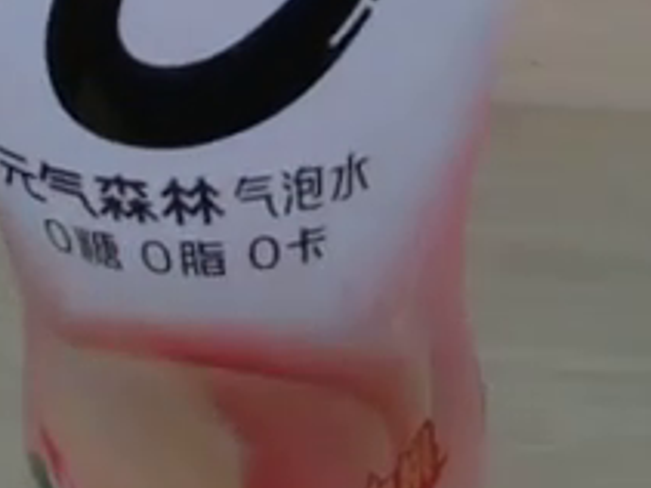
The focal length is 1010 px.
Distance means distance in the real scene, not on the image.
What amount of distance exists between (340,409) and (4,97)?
0.169 ft

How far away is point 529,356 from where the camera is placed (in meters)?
0.21

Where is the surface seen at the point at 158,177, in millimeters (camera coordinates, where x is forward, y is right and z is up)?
(82, -14, 5)

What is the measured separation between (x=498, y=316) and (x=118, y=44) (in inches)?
6.37

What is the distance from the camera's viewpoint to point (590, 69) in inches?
11.50

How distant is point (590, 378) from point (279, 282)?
132 millimetres

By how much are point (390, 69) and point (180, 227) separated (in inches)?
0.88

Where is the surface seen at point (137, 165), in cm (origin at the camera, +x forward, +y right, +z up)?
(8.1, -1.5, 0.6)

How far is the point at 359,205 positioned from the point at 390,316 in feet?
0.07

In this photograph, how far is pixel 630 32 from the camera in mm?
306

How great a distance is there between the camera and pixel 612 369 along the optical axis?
212 millimetres

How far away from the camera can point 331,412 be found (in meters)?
0.11

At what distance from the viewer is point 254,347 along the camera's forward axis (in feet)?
0.33

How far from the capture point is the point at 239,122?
7.8 cm

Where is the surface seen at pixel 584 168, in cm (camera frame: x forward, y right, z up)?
(25.9, 6.4, 1.9)

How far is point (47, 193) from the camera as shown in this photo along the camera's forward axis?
8.6 centimetres

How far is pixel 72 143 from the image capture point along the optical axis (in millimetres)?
80

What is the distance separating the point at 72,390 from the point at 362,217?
41 millimetres
